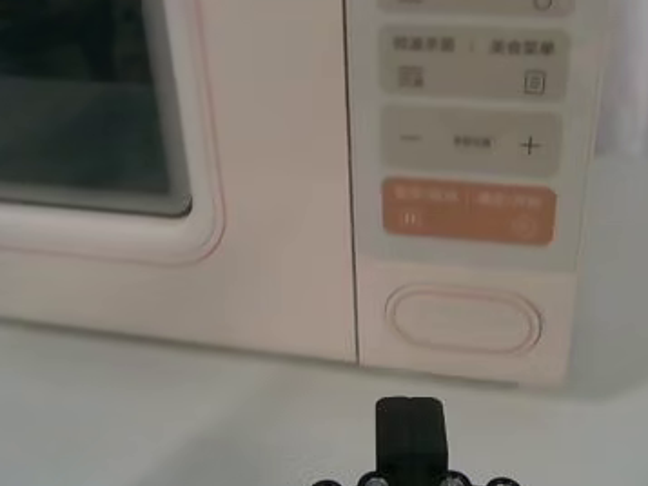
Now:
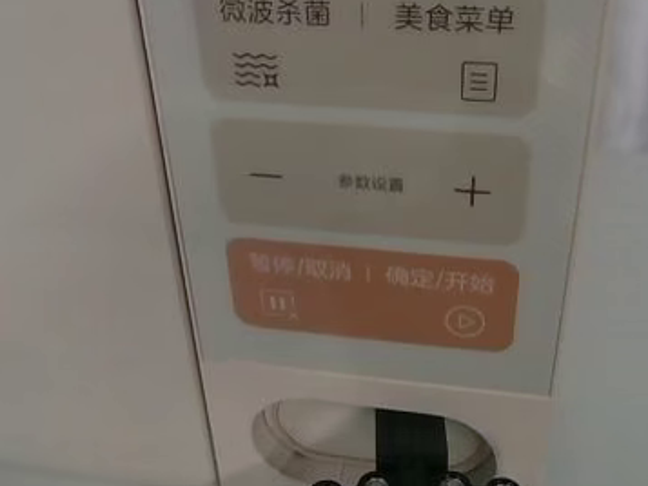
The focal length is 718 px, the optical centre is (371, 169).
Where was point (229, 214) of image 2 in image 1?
[385, 162]
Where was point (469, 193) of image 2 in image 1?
[527, 146]
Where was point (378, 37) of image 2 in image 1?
[480, 57]
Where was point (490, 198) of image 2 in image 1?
[540, 149]
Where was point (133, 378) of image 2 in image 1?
[309, 275]
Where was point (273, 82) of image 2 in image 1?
[419, 83]
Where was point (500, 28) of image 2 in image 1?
[546, 53]
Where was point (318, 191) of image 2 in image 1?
[440, 146]
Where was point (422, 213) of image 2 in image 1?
[500, 158]
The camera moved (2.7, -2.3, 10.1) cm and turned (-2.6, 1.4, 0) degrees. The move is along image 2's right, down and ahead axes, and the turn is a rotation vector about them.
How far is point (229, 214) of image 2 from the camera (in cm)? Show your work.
In image 1: (385, 162)
Lens distortion: small
Corrected for the turn = (385, 162) rotated by (2.6, -1.4, 0) degrees = (367, 129)
Parallax in x = 367 - 229 = 138 px
Pixels from centre = 367 - 371 = -4 px
Depth = (focal length * move right - pixels from centre * move ahead) / parallax = (718 * 2.7 - (-4) * 10.1) / 138 = (1938.6 - (-40.4)) / 138 = 1979 / 138 = 14.3 cm
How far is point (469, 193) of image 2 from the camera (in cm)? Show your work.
In image 1: (527, 146)
Lens distortion: small
Corrected for the turn = (527, 146) rotated by (2.6, -1.4, 0) degrees = (509, 114)
Parallax in y = 114 - 193 = -79 px
Pixels from centre = 114 - 169 = -55 px
Depth = (focal length * move down - pixels from centre * move ahead) / parallax = (718 * (-2.3) - (-55) * 10.1) / (-79) = (-1651.4 - (-555.5)) / (-79) = -1095.9 / (-79) = 13.9 cm
